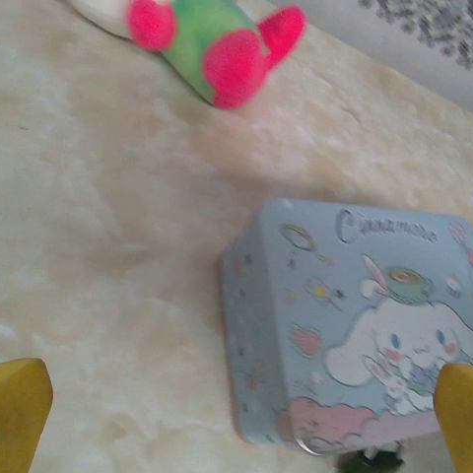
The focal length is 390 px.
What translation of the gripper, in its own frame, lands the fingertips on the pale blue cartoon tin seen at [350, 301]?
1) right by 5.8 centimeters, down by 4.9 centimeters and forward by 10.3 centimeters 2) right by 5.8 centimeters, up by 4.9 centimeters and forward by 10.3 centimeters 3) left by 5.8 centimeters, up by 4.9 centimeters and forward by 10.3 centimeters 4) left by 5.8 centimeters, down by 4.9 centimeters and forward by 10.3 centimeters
1

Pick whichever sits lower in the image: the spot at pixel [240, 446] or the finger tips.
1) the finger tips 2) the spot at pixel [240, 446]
2

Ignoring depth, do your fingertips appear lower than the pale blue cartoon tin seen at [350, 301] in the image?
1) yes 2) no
1

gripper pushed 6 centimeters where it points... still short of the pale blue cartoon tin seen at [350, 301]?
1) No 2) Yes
2

